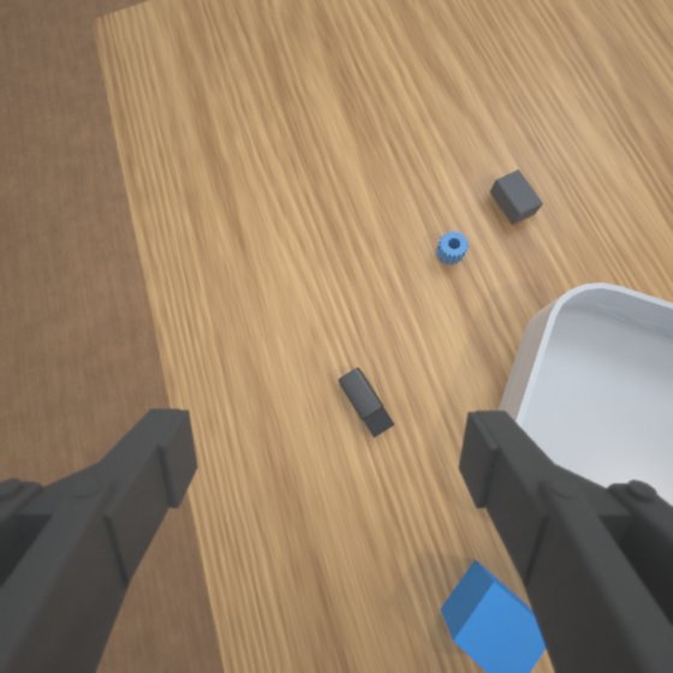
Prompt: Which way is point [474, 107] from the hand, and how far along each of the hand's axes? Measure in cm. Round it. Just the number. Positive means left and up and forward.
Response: [-15, 14, 38]

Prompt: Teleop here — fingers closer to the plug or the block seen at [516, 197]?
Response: plug

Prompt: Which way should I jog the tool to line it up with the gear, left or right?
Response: right

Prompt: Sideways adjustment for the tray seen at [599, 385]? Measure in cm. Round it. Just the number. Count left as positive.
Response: -23

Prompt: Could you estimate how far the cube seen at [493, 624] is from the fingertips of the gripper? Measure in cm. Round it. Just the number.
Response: 24

